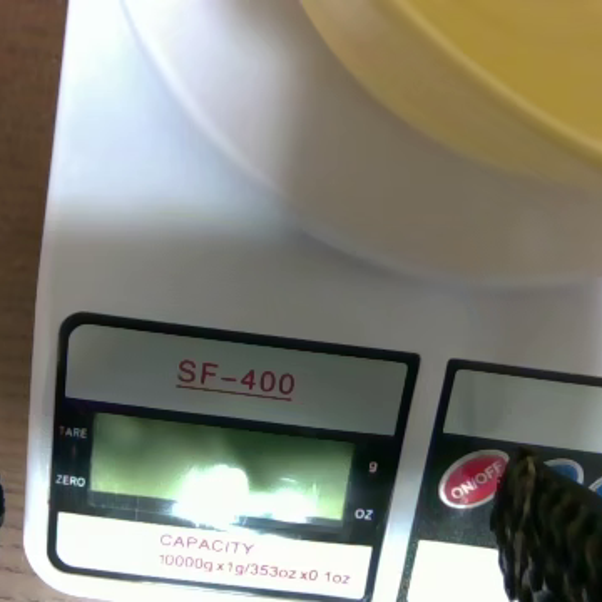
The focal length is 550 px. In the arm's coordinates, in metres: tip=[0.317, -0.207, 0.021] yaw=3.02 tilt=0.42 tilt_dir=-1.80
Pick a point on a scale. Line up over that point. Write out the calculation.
Scale: pixel (291, 398)
Spot straight below the gripper: (246, 471)
Gap right in the picture ≈ 0.008 m
Gap up in the picture ≈ 0.015 m
Picture right, in the arm's axes = (cos(yaw), sin(yaw)) = (cos(3.02), sin(3.02)) = (-0.993, 0.121)
Picture up, in the arm's axes = (-sin(yaw), cos(yaw)) = (-0.121, -0.993)
Move = gap right × picture right + gap up × picture up = 0.008 × (-0.993, 0.121) + 0.015 × (-0.121, -0.993) = (-0.010, -0.014) m
New position = tip + move = (0.317, -0.207) + (-0.010, -0.014) = (0.307, -0.221) m
Length of the move = √((-0.010)² + (-0.014)²) = 0.017 m
Lined up to begin with (within 0.02 m)? 0.017 < 0.02, so yes
